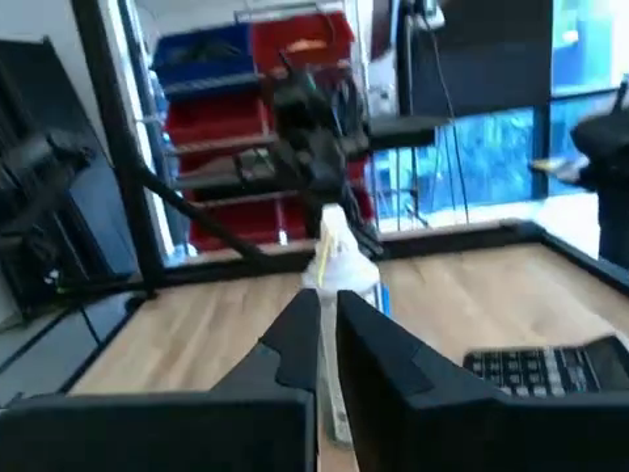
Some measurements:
Question: Please tell me the depth of point (475,88) as seen from the camera. Roughly is fine. Tell me briefly.
Answer: Relative to the camera, point (475,88) sits at a depth of 11 feet.

Question: Tell me the distance from the viewpoint to point (510,85). Roughly is fine. Tell me briefly.
Answer: Point (510,85) is at a depth of 11 feet.

Question: Can you measure point (475,88) to point (609,55)? Roughly is fine. Tell me briefly.
Answer: The 3D distance between point (475,88) and point (609,55) comes to 4 feet.

Question: What's nearer the camera in this picture, point (609,55) or point (392,296)? Tell me briefly.
Answer: Of point (609,55) and point (392,296), nearest the camera position is point (392,296).

Question: Distance of point (317,117) from the lens? Roughly is fine. Tell me briefly.
Answer: The estimated depth of point (317,117) from the camera is 2 feet.

Question: what is distance of point (606,75) to the camera
Roughly is fine. Tell me briefly.
Answer: Looking through the camera, point (606,75) is about 12 feet away.

Question: What depth does the camera see point (240,135) at? Roughly is fine. Tell me briefly.
Answer: The distance from the camera to point (240,135) is 9 feet.

